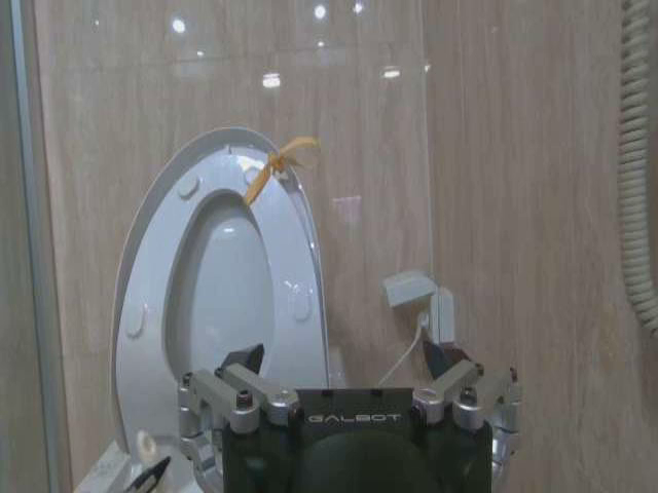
Question: Would you say point (615, 220) lies more than 600 mm from where the camera is?
(a) Yes
(b) No
Answer: b

Question: What's farther from the viewpoint: point (368, 215) or point (192, 274)?
(a) point (368, 215)
(b) point (192, 274)
Answer: a

Question: Which one is closer up, point (206, 107) or point (278, 256)?
(a) point (206, 107)
(b) point (278, 256)
Answer: b

Question: depth from camera for point (328, 290)
(a) 972 mm
(b) 549 mm
(c) 1722 mm
Answer: a

